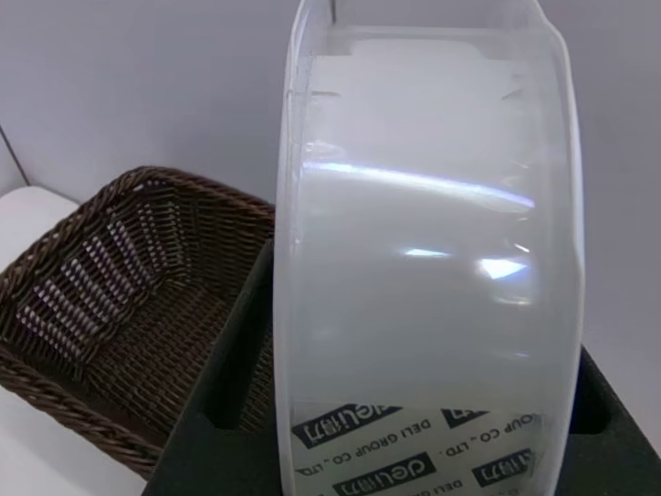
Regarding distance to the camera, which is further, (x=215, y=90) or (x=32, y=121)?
(x=32, y=121)

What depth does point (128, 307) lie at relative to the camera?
48.5cm

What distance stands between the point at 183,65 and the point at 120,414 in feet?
0.803

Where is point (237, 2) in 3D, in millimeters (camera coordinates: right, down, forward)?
(-53, -140, 344)

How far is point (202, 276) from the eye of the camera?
1.668ft

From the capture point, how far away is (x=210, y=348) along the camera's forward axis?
1.527 feet

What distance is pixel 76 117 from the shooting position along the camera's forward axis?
0.518 m

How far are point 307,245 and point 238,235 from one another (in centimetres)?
39.4

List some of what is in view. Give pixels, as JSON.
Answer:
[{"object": "white round roll", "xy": [428, 215]}]

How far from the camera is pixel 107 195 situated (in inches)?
17.78

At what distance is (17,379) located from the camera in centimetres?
34.6

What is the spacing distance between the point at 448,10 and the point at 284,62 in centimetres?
11.0

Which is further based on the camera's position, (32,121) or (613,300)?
(32,121)

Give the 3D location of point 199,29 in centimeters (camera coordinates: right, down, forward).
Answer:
(-8.2, -13.6, 37.4)

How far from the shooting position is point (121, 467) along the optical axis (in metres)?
0.409

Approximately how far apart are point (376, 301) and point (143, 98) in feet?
1.403

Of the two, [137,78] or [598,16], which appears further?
[137,78]

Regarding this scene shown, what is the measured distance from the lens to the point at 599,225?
30.7 centimetres
